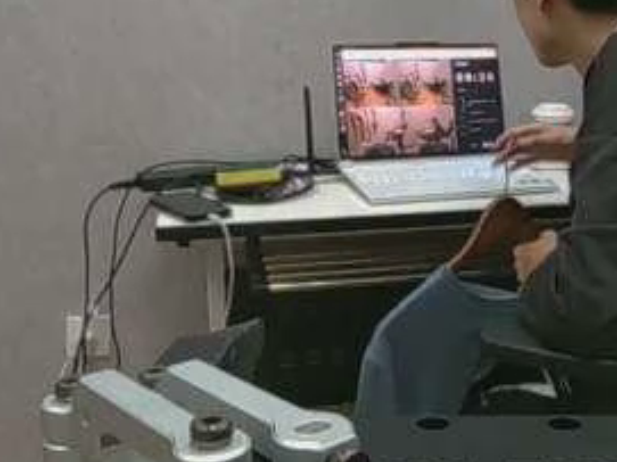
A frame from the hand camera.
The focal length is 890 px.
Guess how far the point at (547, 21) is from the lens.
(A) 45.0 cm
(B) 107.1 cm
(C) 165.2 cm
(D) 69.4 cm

(B) 107.1 cm

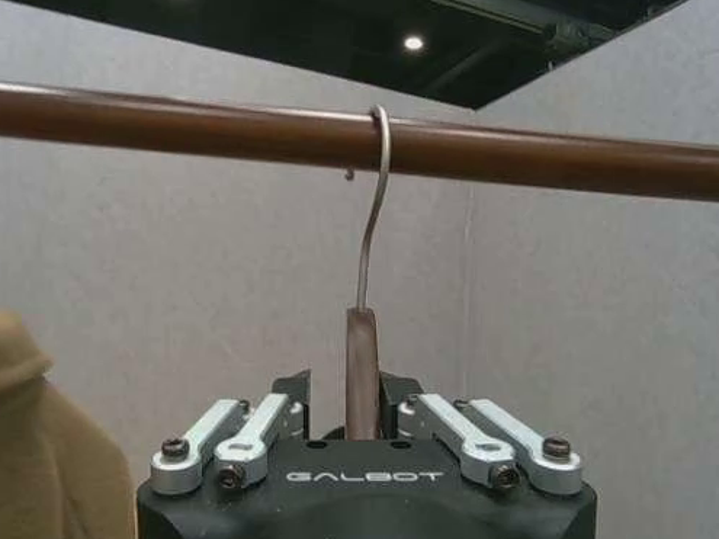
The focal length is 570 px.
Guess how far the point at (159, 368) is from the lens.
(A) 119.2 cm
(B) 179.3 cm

(B) 179.3 cm

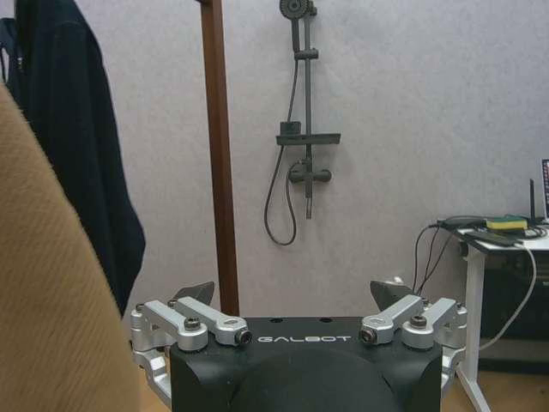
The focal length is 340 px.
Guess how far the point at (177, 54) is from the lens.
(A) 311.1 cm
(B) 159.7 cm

(B) 159.7 cm

